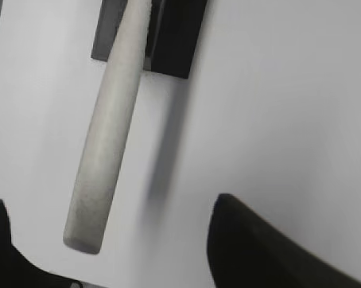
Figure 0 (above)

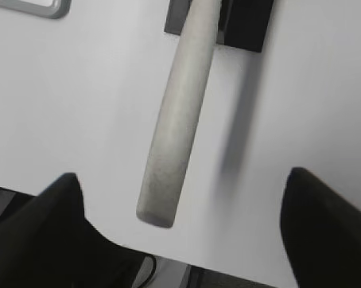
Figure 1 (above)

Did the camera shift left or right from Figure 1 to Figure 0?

Right.

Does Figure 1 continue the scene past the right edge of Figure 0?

No.

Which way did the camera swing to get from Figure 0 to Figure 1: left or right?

Left.

